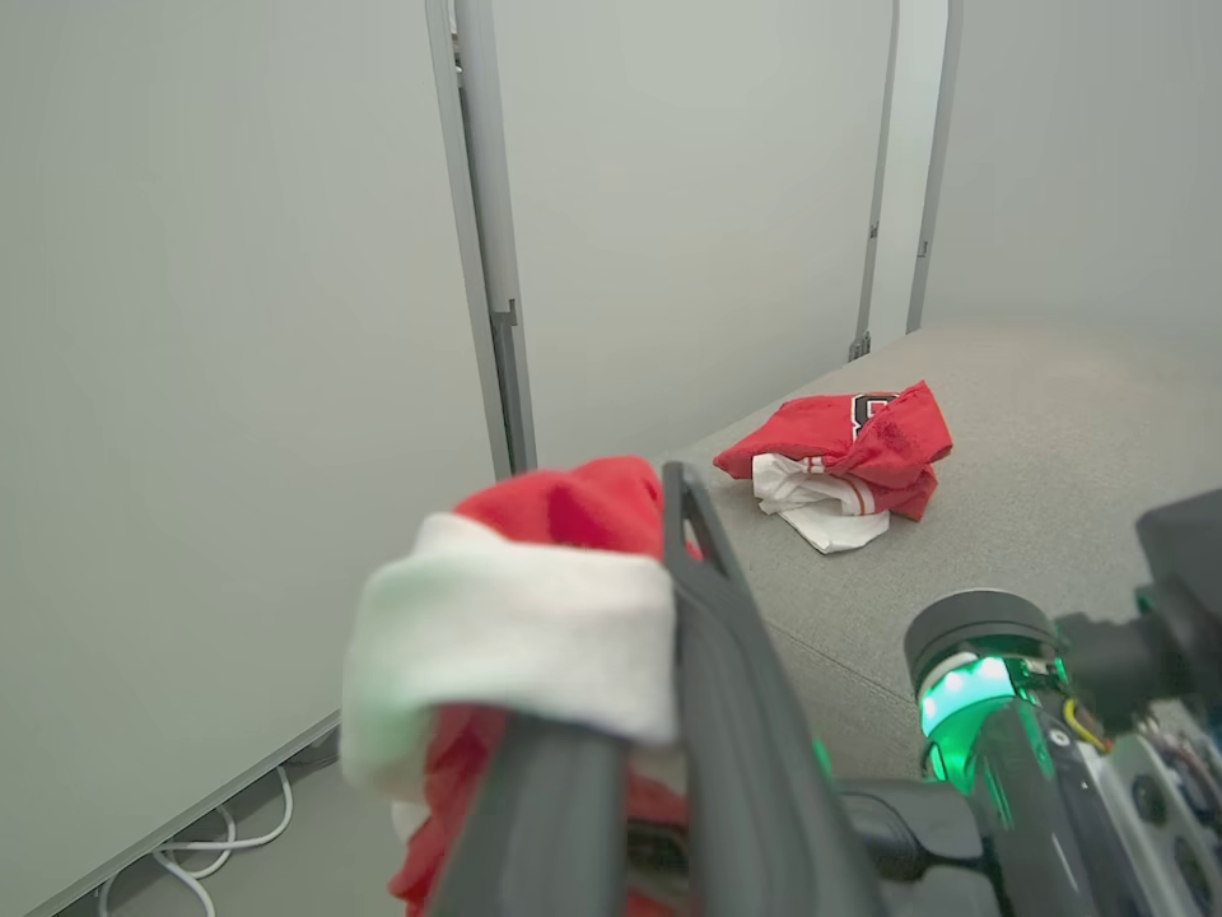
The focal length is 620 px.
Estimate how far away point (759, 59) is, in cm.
100.0
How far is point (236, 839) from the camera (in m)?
0.67
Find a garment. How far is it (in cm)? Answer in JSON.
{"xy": [840, 456], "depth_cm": 52.1}
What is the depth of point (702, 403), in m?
1.16
